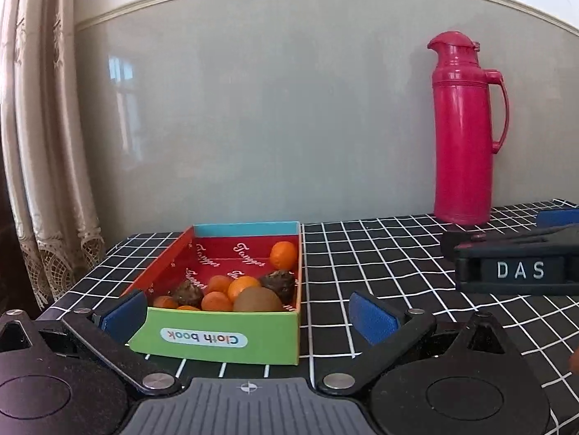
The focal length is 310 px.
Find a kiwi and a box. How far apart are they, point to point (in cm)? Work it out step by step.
Kiwi: pixel (254, 299), depth ≈ 27.3 cm
Box: pixel (236, 250), depth ≈ 46.9 cm
Offset in the image plane ≈ 3.4 cm
Depth offset = 46.9 - 27.3 = 19.6 cm
Straight-line distance = √(offset in the image plane² + depth offset²) = √(3.4² + 19.6²) = 19.9 cm
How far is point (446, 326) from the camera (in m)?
0.082
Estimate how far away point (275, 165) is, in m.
0.621
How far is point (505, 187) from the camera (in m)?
0.558
